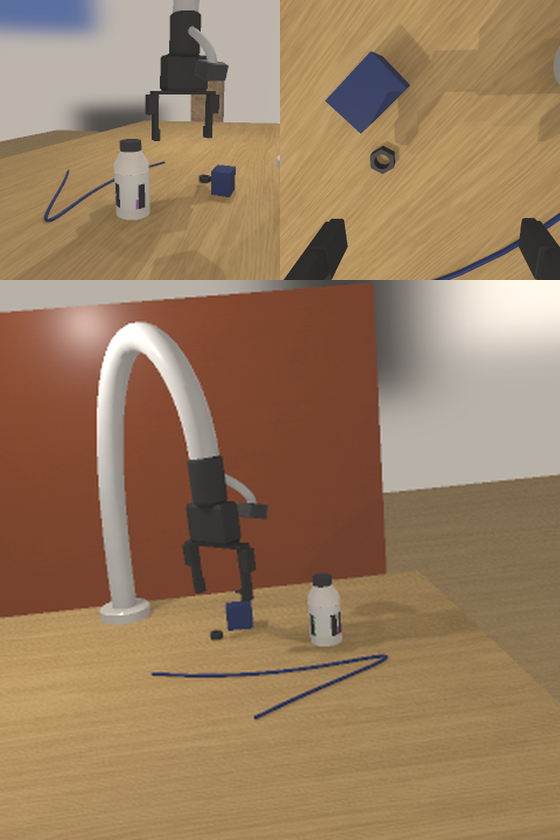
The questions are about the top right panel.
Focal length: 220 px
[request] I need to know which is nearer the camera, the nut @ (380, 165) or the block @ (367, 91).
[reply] block
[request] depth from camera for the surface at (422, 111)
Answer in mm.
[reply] 185
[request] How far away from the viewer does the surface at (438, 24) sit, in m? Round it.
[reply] 0.17
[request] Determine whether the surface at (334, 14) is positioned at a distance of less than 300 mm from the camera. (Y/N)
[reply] Y
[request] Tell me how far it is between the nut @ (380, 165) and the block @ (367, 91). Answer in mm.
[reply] 74
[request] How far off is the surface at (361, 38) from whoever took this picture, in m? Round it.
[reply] 0.17
